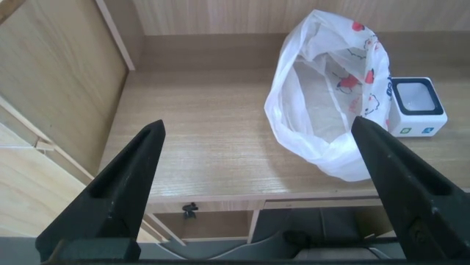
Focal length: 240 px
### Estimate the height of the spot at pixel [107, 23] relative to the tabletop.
12.8 cm

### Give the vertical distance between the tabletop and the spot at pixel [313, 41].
8.0 cm

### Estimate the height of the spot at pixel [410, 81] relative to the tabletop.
6.8 cm

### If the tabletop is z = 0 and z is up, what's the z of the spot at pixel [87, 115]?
5.1 cm

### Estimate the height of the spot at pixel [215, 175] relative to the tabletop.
0.0 cm

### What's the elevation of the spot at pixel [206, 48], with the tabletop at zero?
0.0 cm

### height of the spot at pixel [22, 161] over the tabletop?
6.2 cm

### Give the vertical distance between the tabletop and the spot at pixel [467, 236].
34.5 cm

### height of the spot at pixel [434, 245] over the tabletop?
33.4 cm

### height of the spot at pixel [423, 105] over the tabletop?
6.0 cm

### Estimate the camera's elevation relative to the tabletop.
41.3 cm

